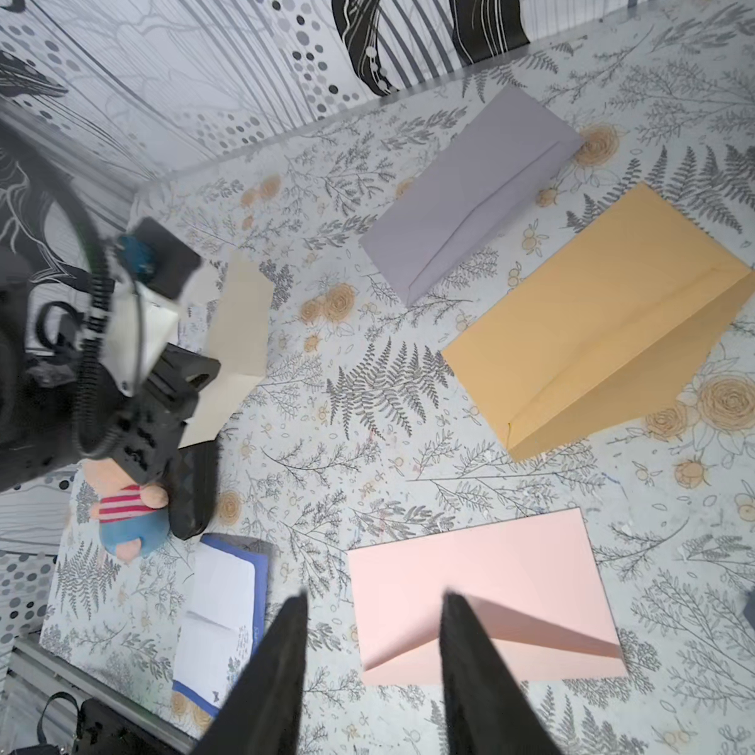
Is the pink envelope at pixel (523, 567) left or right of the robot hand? right
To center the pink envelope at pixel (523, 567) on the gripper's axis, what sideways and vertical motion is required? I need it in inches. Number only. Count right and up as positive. 4.8, -7.8
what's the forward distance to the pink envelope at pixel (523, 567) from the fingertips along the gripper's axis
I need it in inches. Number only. 7.3
